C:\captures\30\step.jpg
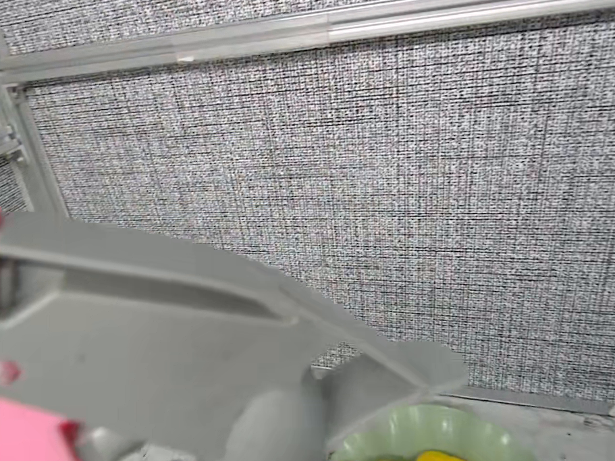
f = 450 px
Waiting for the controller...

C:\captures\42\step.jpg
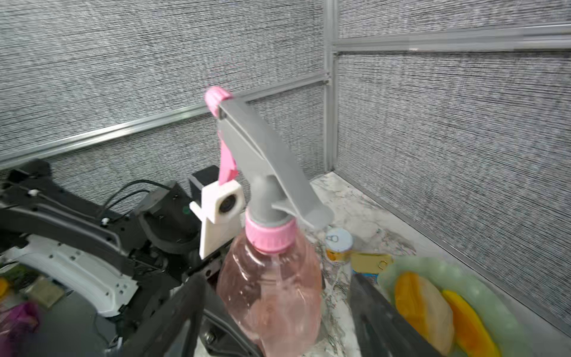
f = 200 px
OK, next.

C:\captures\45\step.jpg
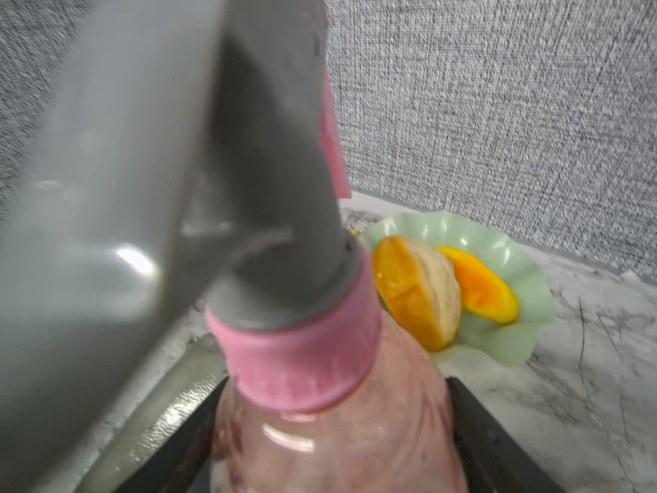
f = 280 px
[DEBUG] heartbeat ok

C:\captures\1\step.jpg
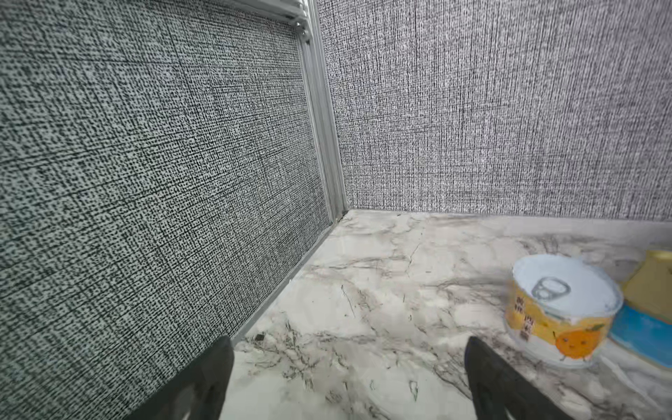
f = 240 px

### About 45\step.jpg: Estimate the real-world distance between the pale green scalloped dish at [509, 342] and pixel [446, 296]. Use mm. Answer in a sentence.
It comes to 72 mm.

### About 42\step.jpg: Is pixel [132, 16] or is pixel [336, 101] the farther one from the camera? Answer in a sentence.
It would be pixel [336, 101].

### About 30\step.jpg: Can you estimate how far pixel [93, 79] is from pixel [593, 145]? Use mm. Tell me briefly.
Around 601 mm, point to point.

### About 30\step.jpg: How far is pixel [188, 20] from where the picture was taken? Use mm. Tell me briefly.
Roughly 524 mm from the viewpoint.

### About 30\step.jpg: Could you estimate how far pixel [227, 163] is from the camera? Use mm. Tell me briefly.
Around 610 mm.

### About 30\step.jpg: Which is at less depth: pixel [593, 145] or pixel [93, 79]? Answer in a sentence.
The nearer one is pixel [593, 145].

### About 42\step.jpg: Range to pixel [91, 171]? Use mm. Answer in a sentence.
The depth is 572 mm.

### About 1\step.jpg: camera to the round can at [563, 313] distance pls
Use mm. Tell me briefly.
Approximately 186 mm.

